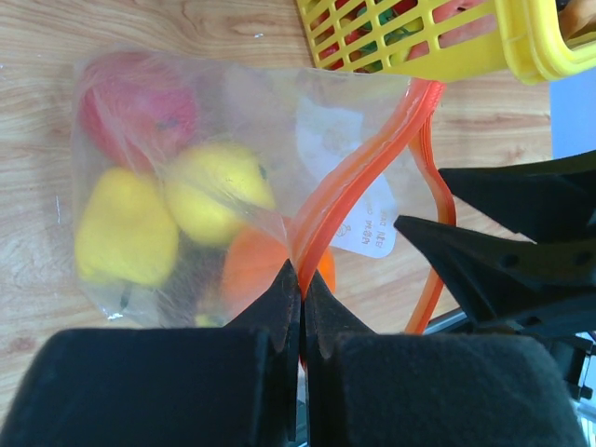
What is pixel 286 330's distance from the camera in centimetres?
8.1

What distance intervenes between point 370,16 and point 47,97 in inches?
9.99

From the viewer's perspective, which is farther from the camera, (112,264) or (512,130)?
(512,130)

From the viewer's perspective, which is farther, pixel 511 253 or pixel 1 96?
pixel 1 96

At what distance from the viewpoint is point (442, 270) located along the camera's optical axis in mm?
217

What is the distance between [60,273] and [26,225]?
0.140 feet

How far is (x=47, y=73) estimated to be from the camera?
27.0 centimetres

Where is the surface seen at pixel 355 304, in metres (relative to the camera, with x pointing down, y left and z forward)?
(0.091, -0.060, 0.423)

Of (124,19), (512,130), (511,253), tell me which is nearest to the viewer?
(511,253)

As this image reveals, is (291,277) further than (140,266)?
No

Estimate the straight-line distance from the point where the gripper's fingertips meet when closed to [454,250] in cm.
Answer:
9.5

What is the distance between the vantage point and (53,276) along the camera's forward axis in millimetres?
278

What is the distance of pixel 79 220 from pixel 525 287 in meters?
0.302

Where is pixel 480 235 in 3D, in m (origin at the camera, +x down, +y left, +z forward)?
(0.004, -0.091, 0.186)

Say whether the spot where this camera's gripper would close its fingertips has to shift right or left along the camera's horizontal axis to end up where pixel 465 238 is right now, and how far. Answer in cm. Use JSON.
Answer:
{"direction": "right", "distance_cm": 8.5}

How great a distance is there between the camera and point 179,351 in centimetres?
3.3

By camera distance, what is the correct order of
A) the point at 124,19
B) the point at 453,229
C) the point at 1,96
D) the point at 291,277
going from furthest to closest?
the point at 124,19 > the point at 1,96 > the point at 453,229 > the point at 291,277

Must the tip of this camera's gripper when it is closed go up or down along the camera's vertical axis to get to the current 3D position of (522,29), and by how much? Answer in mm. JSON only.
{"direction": "up", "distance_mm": 117}

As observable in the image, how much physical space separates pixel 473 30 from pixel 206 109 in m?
0.220

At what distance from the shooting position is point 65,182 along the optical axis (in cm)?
27.9

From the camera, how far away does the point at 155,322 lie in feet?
0.989

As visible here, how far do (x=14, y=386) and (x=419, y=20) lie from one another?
0.396 meters

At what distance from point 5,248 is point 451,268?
0.309 m

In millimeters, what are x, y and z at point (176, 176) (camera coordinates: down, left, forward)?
(-42, 105, 300)

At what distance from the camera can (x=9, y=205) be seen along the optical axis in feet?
0.864

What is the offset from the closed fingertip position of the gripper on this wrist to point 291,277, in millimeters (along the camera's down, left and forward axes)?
(-1, 4, -26)

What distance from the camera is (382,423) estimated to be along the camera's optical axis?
30mm
